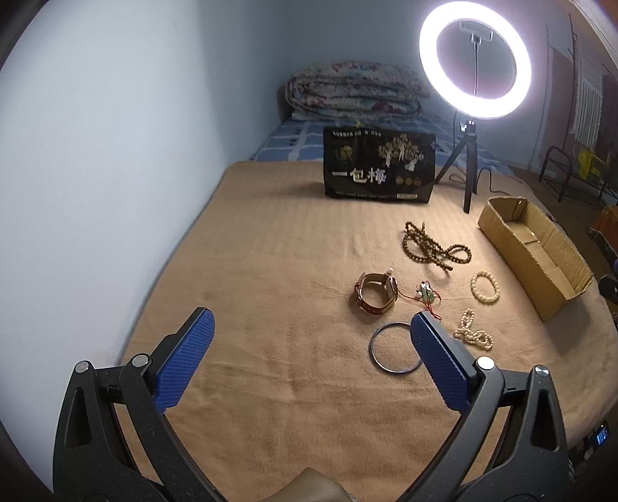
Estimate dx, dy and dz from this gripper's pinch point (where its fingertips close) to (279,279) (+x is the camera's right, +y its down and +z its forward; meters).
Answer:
(-0.044, 0.017, 0.215)

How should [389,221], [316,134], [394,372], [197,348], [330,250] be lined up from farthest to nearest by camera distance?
[316,134] → [389,221] → [330,250] → [394,372] → [197,348]

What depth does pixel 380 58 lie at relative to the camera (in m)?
1.117

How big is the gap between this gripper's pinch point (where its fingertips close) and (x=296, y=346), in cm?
16.5

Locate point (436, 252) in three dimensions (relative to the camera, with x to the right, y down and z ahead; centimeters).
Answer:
(20.9, 1.4, 35.3)

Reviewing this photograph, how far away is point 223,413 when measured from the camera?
20.5 centimetres

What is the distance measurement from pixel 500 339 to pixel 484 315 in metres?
0.047

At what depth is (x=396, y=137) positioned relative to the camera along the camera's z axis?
0.417m

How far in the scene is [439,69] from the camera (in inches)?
12.61

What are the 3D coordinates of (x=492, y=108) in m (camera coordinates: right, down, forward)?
(0.382, -0.283, 0.325)

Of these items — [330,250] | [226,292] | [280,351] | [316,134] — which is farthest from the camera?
[316,134]

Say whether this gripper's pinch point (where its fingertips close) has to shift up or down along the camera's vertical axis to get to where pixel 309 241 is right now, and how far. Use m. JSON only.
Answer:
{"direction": "up", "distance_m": 0.039}

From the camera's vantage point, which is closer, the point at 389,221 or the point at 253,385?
the point at 253,385

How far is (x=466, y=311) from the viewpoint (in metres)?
0.272

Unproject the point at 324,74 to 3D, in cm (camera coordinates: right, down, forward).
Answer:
(7.3, -81.7, 93.8)

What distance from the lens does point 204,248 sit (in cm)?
40.2

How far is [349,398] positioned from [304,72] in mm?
1242

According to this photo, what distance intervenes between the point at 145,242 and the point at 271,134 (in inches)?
32.28

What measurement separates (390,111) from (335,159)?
0.869m

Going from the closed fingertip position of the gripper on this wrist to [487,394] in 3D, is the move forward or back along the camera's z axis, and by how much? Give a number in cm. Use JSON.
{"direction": "back", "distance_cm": 8.4}

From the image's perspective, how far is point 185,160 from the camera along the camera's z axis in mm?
438

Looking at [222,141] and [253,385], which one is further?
[222,141]

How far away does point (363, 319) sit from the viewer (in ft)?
0.947

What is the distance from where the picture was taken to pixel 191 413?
200 millimetres

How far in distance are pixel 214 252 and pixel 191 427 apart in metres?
0.288

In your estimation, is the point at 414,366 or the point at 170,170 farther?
the point at 170,170

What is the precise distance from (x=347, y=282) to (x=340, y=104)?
1.044 m
